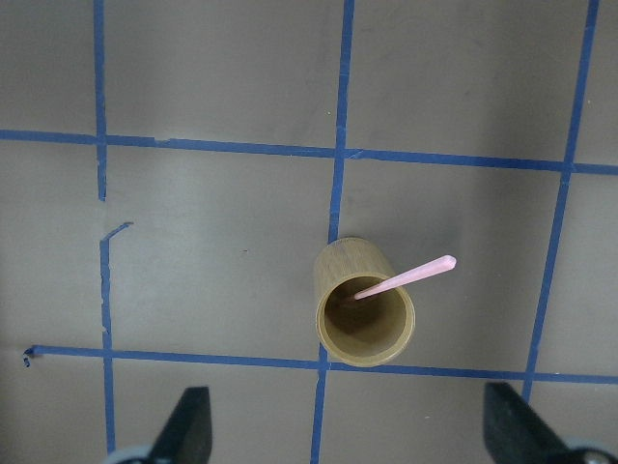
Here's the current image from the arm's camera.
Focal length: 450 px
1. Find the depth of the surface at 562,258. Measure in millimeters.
Close to 487 mm.
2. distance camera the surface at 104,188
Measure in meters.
It's about 0.471 m away.
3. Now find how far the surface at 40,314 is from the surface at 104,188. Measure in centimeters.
16.6 cm
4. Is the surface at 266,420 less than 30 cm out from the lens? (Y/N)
N
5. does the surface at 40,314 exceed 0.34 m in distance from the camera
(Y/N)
Y
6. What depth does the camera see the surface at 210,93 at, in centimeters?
That's 45.1 cm.
